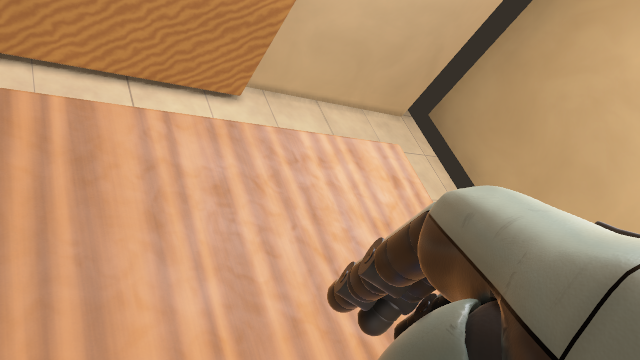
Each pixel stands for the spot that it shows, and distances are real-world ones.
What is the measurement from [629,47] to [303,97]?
1.427 m

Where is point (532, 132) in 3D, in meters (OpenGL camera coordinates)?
(1.044, 0.233, -2.482)

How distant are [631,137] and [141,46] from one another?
78.18 inches

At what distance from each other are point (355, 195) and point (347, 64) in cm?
166.4

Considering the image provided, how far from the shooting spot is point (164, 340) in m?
0.438

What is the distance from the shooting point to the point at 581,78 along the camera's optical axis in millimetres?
2311

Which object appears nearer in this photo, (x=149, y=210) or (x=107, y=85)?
(x=149, y=210)

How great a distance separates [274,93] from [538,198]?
135.8 centimetres

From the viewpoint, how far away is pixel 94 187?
1.643 ft

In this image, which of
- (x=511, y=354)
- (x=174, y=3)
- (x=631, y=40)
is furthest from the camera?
(x=631, y=40)

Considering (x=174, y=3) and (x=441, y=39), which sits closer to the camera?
(x=174, y=3)

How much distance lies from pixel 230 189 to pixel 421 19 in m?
1.875

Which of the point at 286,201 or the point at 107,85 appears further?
the point at 107,85

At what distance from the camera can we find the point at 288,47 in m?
2.084

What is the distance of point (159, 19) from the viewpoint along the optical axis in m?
1.650

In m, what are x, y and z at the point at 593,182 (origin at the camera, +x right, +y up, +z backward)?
(1.216, -0.011, -2.246)

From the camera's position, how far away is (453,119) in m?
2.854

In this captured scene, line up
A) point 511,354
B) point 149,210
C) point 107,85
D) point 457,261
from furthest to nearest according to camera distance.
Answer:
point 107,85 > point 149,210 > point 457,261 > point 511,354

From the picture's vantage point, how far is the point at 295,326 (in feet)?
1.711

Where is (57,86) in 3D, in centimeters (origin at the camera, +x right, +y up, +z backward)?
(-83.8, 29.8, -161.3)

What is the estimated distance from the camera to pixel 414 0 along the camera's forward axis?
213.2 centimetres

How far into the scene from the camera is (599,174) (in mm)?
2228

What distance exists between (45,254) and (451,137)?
103.68 inches
